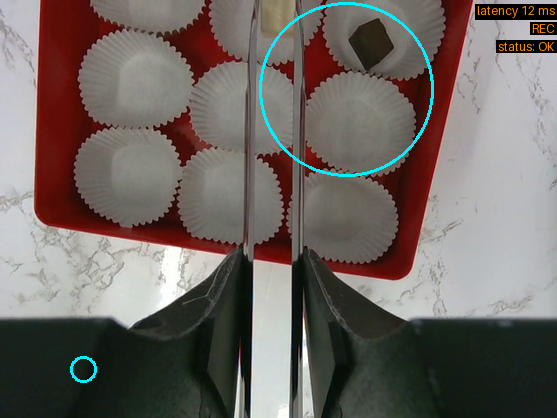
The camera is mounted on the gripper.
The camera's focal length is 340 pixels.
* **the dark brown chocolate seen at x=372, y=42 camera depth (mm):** 228
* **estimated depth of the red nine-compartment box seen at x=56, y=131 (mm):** 222
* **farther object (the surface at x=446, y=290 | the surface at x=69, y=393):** surface at x=446, y=290
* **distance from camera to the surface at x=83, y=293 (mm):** 291
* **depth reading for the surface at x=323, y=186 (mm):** 247
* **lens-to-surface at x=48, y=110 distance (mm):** 212
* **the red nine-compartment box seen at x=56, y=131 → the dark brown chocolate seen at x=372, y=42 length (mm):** 218
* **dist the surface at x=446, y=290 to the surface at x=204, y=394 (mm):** 268
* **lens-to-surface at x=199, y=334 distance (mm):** 63
